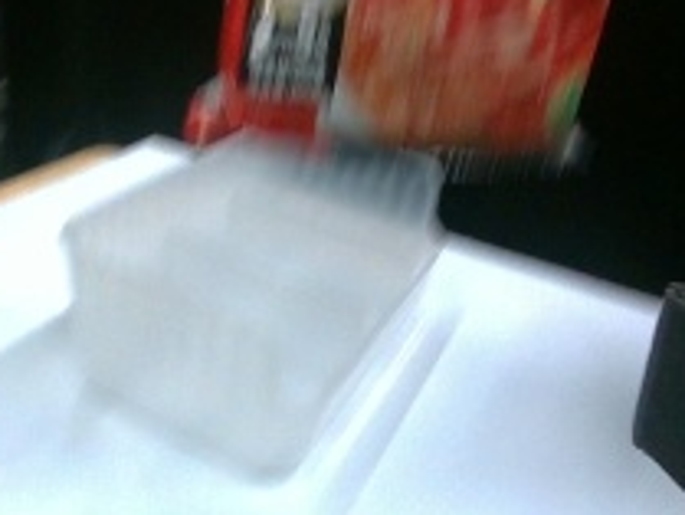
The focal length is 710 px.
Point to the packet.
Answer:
(437, 1)

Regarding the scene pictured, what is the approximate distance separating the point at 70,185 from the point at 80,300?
282 mm

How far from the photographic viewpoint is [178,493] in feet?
1.033

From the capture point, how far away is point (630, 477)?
0.389 m

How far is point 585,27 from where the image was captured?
25.7 cm

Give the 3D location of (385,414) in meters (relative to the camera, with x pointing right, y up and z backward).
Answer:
(0.022, -0.086, -0.394)

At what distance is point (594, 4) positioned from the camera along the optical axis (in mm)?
256

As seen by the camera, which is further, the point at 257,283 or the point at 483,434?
the point at 257,283

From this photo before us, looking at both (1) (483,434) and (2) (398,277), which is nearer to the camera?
(1) (483,434)

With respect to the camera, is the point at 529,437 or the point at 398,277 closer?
the point at 529,437

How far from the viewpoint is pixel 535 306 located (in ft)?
1.740

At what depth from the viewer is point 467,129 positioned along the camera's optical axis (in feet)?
0.863

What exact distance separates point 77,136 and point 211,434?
1.424m

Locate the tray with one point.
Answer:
(257, 309)

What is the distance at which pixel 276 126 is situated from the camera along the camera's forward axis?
0.867ft

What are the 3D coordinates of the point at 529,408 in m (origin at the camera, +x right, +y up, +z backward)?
(0.104, -0.086, -0.424)

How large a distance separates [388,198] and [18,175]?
1.390 meters

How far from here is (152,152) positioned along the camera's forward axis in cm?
66.5

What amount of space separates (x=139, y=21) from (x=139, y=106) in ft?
0.625
